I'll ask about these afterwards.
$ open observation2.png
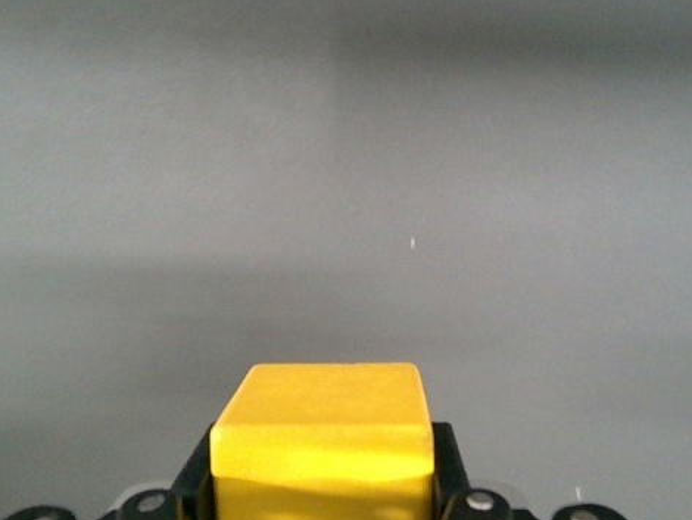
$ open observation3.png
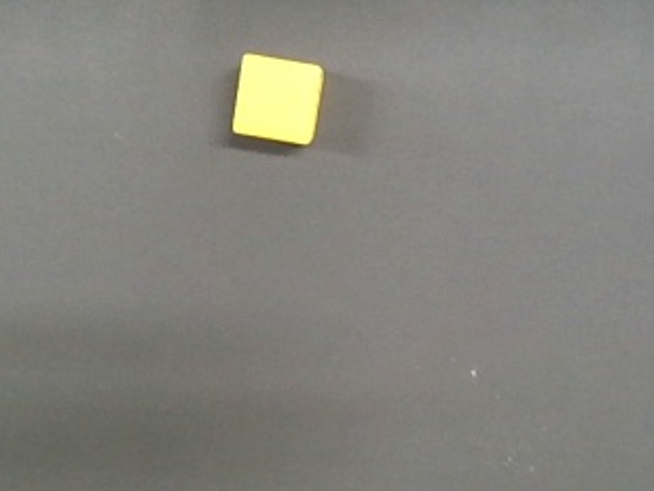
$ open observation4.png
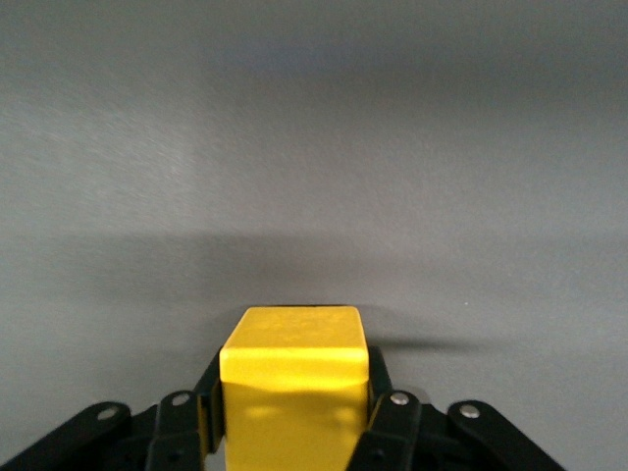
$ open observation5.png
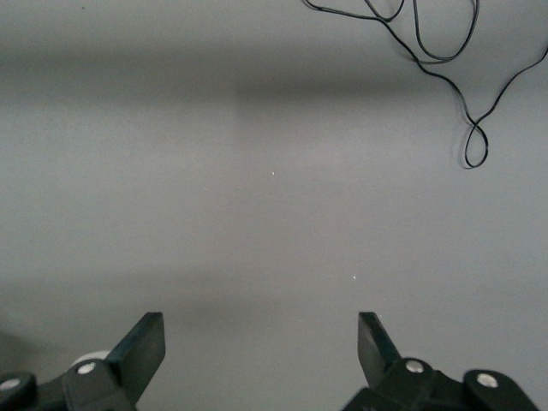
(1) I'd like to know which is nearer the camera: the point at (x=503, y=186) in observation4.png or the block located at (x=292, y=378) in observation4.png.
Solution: the block located at (x=292, y=378) in observation4.png
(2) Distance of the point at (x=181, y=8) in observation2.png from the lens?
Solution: 39.6 centimetres
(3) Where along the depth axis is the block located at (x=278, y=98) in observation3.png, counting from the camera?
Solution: 51.3 centimetres
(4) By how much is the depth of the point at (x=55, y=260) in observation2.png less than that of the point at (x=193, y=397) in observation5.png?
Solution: 17.4 centimetres
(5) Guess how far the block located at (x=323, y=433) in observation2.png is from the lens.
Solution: 12.9 centimetres
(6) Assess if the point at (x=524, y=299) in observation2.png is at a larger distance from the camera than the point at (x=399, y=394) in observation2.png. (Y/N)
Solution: Y
